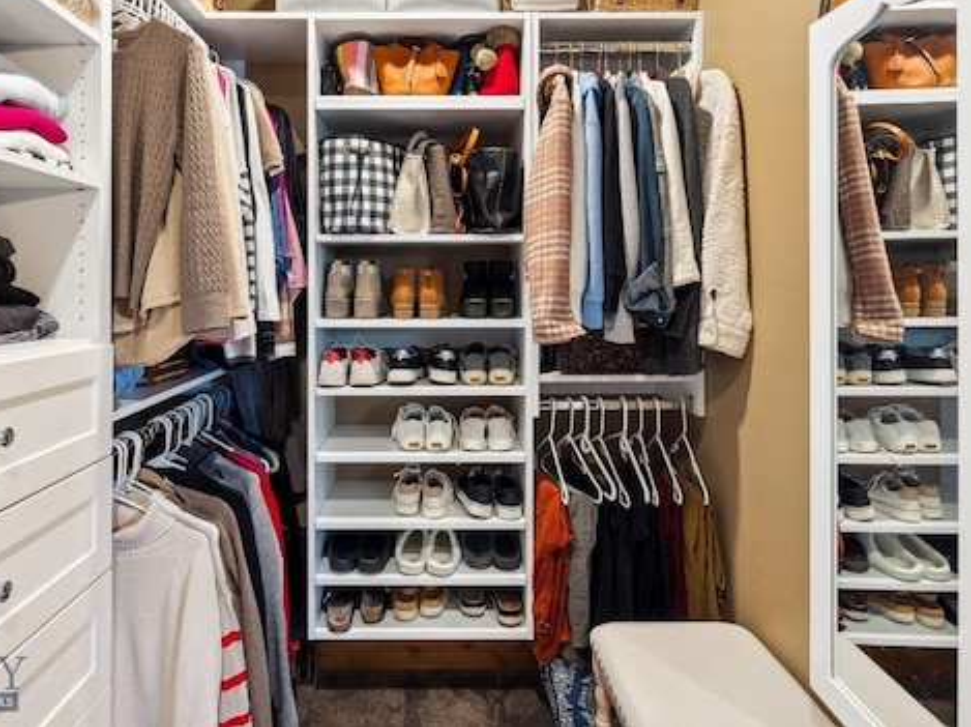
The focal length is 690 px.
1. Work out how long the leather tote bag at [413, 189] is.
30 centimetres end to end.
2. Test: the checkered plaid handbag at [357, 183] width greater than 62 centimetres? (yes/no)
No.
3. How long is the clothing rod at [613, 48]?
Roughly 49 centimetres at its longest.
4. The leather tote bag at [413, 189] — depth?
Looks like 206 centimetres.
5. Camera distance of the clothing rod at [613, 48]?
Approximately 216 centimetres.
